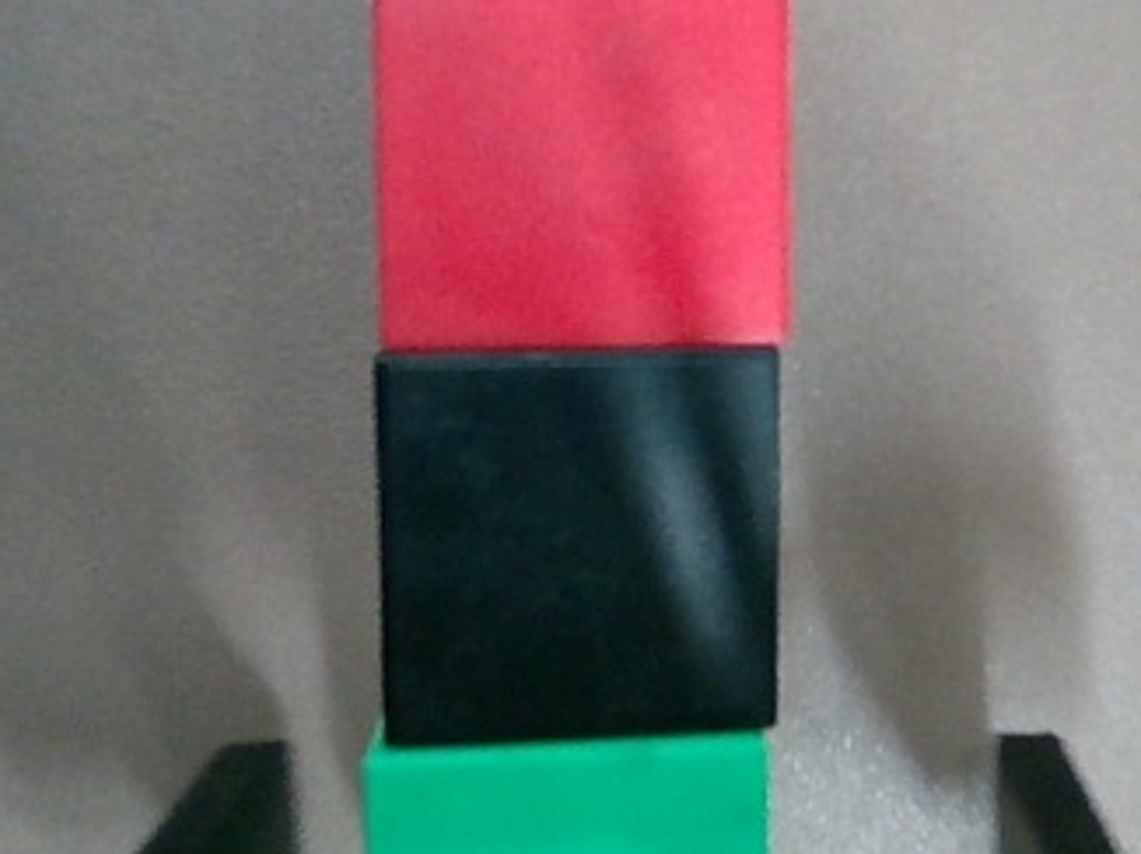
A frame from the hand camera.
If objects in the photo were listed from top to bottom, which of the black cube at pixel (579, 540) or the red cube at pixel (579, 138) would come earlier?
A: the red cube
B: the black cube
A
If this photo were flipped upside down, would the red cube at pixel (579, 138) appear below the black cube at pixel (579, 540)?
A: yes
B: no
A
